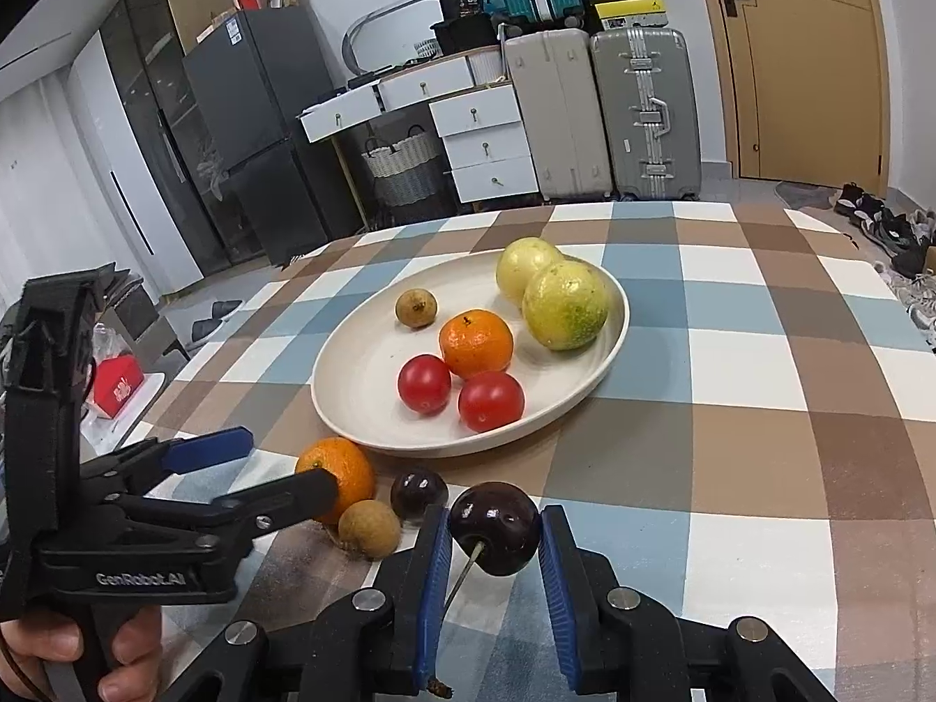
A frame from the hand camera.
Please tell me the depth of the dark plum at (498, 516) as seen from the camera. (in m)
From the viewpoint of this photo, the dark plum at (498, 516) is 0.122 meters away.
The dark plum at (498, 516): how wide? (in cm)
Side to side, the width of the dark plum at (498, 516) is about 2.9 centimeters.
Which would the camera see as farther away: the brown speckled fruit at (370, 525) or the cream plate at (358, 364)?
Given the brown speckled fruit at (370, 525) and the cream plate at (358, 364), the farther one from the lens is the cream plate.
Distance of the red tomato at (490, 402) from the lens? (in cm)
From the lens, the red tomato at (490, 402) is about 21.5 centimeters away.
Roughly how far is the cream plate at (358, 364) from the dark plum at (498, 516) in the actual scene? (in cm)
The Euclidean distance from the cream plate at (358, 364) to the dark plum at (498, 516) measures 22.5 centimeters.
